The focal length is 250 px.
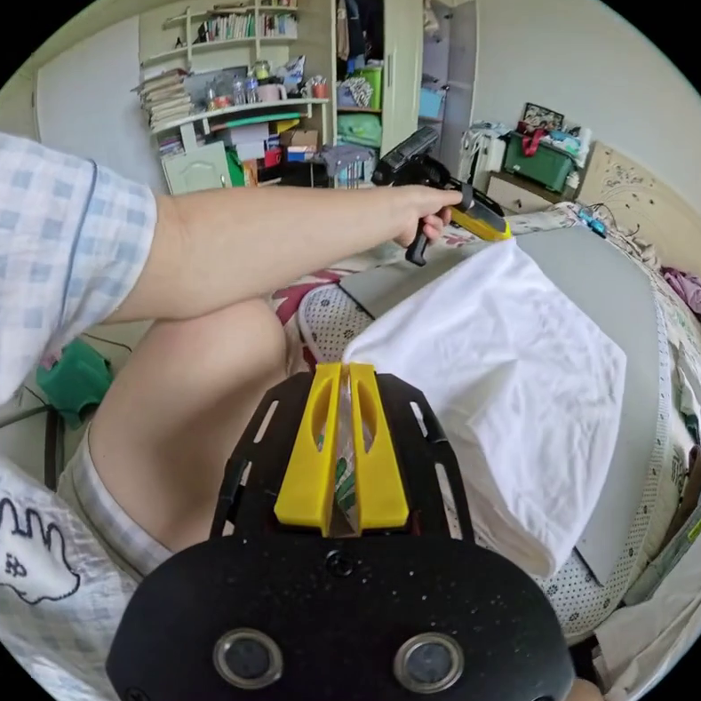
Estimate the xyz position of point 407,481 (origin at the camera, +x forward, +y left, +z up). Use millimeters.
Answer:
(64, -17, -37)

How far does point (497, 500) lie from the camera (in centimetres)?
15.8

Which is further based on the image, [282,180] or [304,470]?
[282,180]

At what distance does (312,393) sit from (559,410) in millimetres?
256

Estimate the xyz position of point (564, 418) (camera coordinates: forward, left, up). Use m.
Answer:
(0.195, -0.220, -0.064)

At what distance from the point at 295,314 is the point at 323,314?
52mm

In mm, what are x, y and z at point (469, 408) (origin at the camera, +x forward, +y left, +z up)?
(204, -106, -50)

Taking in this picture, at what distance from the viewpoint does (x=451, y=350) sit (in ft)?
0.787

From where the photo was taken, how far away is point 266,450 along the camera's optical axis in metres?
0.072

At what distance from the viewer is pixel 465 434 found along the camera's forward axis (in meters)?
0.190

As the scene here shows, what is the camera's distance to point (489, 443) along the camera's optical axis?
184 mm

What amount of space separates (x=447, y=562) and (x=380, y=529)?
2.0cm

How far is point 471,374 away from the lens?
0.737 ft

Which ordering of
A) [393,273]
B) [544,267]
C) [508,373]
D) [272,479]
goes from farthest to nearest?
[544,267] > [393,273] > [508,373] > [272,479]

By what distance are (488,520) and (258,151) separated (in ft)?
8.120

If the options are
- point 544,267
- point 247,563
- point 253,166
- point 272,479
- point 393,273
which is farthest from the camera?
point 253,166

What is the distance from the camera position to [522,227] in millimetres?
656

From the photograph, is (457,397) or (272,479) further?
(457,397)

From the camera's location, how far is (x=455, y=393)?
0.214 metres

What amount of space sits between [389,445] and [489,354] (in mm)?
214

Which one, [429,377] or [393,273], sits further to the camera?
[393,273]

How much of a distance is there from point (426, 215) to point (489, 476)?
0.957ft

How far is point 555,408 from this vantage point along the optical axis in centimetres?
20.2
